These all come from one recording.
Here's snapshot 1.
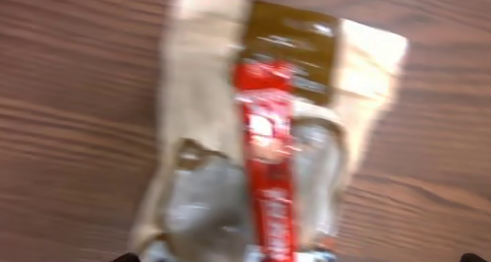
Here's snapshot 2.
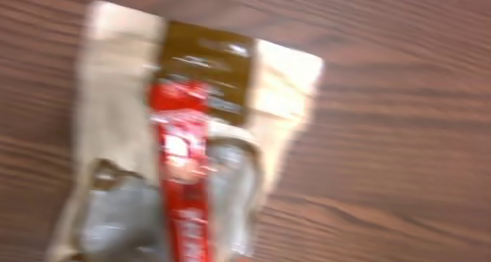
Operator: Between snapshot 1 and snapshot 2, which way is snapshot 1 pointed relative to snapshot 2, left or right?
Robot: Left
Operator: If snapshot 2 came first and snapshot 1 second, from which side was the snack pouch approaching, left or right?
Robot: Left
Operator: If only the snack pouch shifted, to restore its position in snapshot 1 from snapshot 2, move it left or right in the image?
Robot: Right
